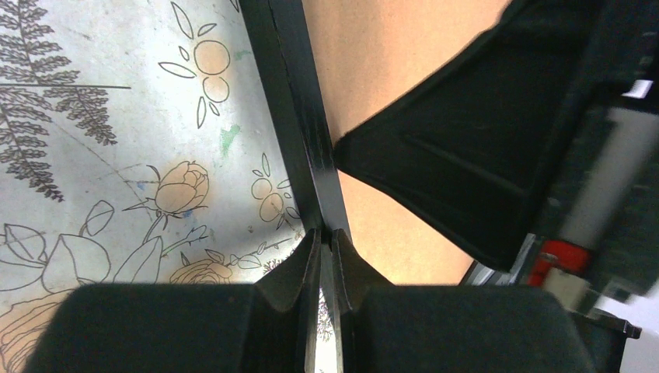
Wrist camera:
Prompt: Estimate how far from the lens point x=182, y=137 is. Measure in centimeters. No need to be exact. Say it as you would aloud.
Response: eleven centimetres

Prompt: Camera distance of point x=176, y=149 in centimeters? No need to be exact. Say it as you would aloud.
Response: eleven centimetres

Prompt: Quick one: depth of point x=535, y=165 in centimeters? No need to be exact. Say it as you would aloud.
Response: nine centimetres

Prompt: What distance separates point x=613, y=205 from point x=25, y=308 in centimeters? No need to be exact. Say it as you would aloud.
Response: fourteen centimetres

